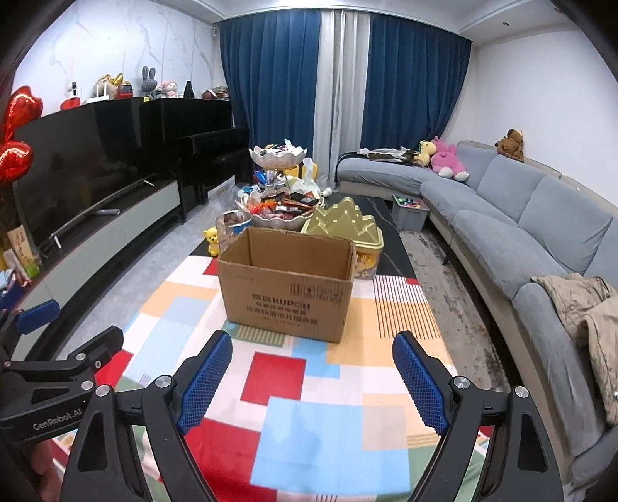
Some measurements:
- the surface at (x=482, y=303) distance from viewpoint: 109.6 centimetres.
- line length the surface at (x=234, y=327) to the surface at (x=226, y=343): 37.4 centimetres.
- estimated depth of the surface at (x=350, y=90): 211.6 centimetres.
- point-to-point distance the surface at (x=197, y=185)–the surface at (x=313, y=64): 183.7 centimetres.
